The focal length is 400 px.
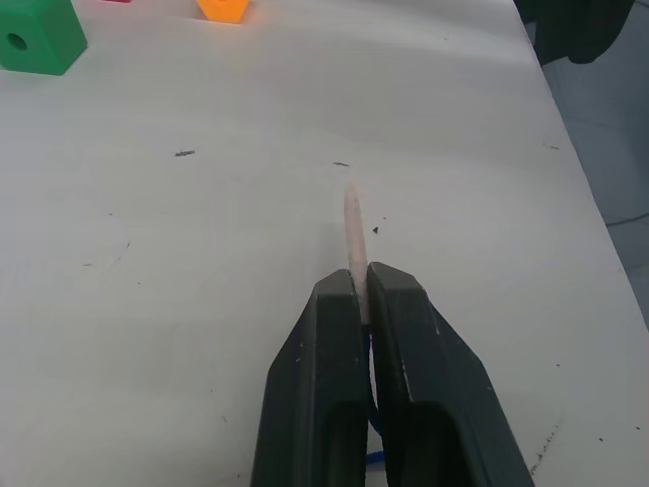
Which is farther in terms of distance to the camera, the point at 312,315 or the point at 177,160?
the point at 177,160

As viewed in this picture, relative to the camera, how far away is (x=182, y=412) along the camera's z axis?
0.099 metres

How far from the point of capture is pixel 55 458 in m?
0.091

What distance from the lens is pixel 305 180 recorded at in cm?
15.1

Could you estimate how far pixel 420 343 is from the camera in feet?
0.217

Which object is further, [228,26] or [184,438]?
[228,26]

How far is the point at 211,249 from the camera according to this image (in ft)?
0.423

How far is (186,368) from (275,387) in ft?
0.165

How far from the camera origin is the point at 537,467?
0.319 ft

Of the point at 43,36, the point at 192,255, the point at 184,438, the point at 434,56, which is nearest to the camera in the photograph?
the point at 184,438

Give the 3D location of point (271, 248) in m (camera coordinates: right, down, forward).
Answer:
(-0.017, 0.002, 0.131)

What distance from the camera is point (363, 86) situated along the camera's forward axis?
0.195 m

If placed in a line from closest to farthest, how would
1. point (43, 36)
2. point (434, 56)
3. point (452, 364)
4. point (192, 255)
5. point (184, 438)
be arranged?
point (452, 364)
point (184, 438)
point (192, 255)
point (43, 36)
point (434, 56)

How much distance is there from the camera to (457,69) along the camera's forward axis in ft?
0.700

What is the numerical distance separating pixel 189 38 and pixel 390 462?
22.7cm

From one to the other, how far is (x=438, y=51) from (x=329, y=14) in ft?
0.230

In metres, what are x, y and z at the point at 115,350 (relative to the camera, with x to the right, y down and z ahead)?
(-0.057, 0.030, 0.107)

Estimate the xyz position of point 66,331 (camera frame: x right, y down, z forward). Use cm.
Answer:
(-7.2, 2.5, 11.0)

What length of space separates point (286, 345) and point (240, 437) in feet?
0.133

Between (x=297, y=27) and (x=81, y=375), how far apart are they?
20.7cm

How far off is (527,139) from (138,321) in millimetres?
175

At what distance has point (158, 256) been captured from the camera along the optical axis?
12.6cm
